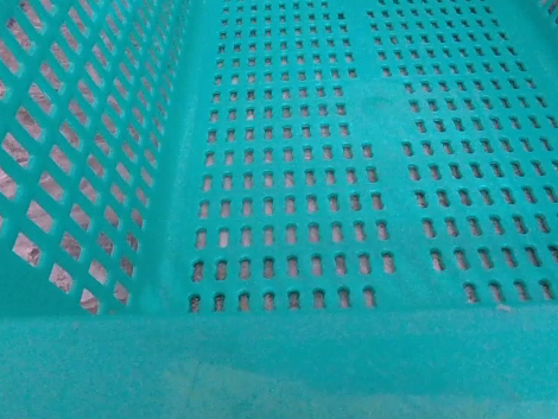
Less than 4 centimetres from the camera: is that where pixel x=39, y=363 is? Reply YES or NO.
NO.
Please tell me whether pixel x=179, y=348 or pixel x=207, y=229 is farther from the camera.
Pixel x=207, y=229.
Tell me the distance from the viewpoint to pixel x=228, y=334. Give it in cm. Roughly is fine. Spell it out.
Six centimetres.
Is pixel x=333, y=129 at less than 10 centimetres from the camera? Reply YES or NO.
NO.
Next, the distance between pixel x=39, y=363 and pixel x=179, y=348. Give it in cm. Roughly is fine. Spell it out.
Two centimetres.
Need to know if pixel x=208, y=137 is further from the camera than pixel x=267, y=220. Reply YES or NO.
YES.
